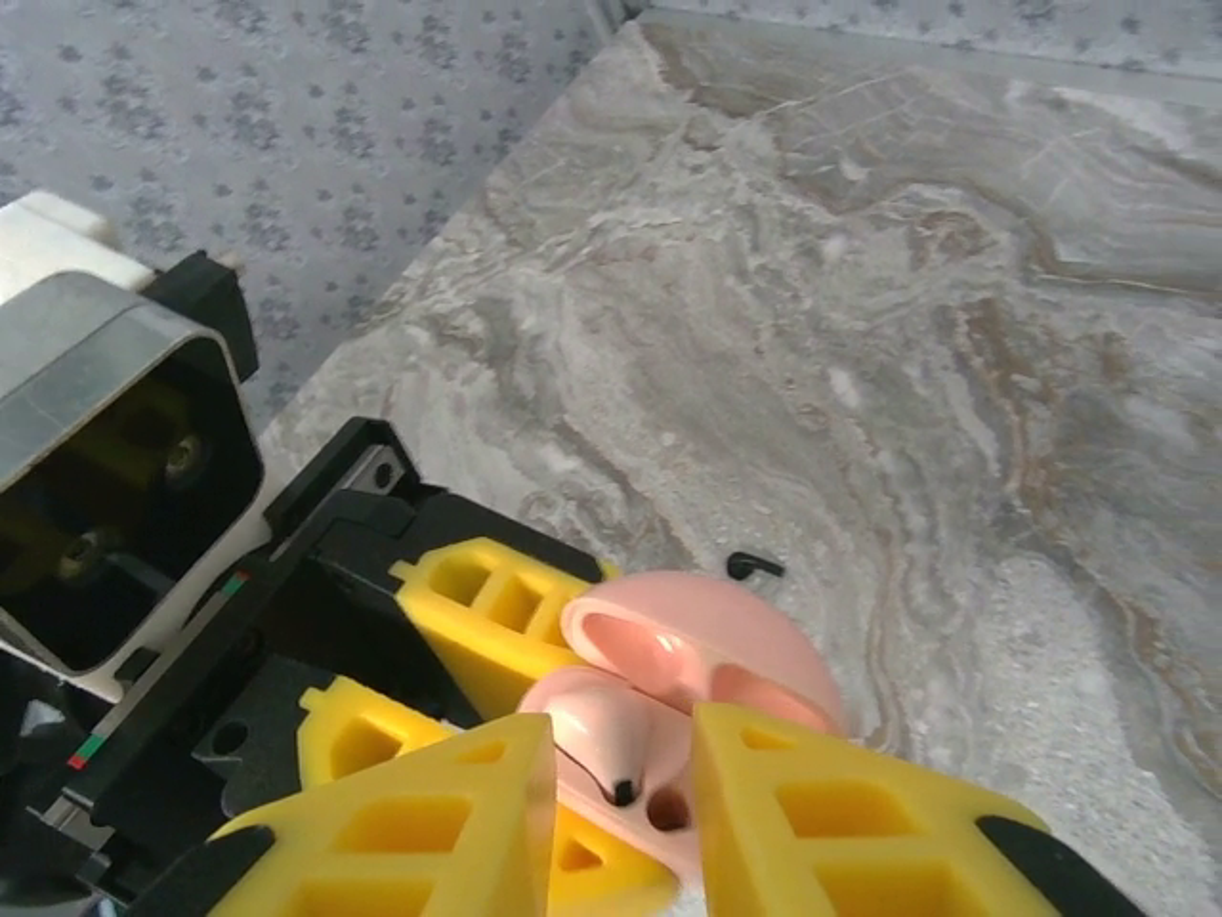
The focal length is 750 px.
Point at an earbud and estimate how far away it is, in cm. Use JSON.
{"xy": [600, 725], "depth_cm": 11.4}
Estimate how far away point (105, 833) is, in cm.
12.8
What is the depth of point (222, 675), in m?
0.13
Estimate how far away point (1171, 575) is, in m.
0.33
